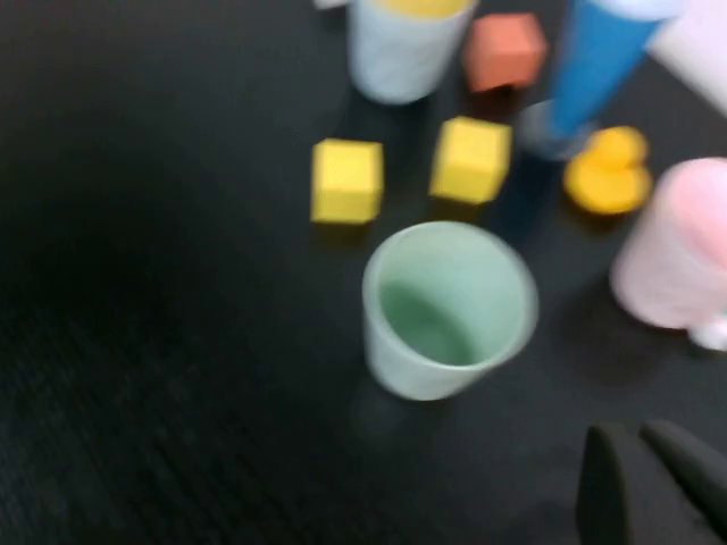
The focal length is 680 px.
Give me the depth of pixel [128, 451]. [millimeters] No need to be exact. Around 366 mm
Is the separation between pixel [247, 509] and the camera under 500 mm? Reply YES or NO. YES
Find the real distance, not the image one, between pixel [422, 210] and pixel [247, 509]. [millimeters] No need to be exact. Around 222 mm
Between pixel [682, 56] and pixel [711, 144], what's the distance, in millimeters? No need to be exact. Around 90 mm
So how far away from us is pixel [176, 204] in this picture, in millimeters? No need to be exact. Around 444 mm
